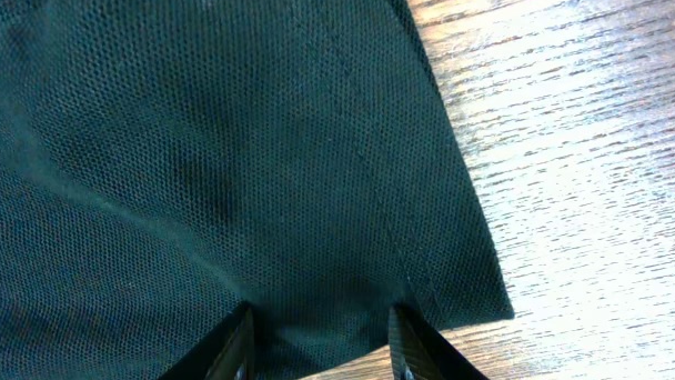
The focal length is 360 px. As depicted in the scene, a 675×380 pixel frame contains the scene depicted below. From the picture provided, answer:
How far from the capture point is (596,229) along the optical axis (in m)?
0.094

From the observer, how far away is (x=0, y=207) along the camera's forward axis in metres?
0.088

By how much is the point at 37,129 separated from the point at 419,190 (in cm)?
9.2

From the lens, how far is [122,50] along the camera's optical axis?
77mm

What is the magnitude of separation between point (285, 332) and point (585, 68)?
0.100 meters

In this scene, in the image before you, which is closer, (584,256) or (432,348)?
(432,348)

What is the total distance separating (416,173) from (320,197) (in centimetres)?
2.5

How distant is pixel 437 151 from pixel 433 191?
0.033 ft

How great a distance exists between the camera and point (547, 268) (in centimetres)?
9.7

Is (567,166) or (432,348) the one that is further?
(567,166)

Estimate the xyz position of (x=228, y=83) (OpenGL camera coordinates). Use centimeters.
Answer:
(-2.5, 2.4, -8.2)

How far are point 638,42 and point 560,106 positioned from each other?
0.021 m

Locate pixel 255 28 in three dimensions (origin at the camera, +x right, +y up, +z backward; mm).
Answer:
(-18, 35, -78)

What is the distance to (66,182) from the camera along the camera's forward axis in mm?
87

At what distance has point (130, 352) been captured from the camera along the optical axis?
0.101 metres

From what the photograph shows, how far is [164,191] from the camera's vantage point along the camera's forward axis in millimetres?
86

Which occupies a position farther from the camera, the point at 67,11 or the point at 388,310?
the point at 388,310

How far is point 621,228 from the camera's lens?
94 millimetres

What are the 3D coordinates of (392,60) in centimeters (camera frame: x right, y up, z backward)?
(1.2, 2.9, -8.1)

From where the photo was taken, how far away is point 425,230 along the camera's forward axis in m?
0.093
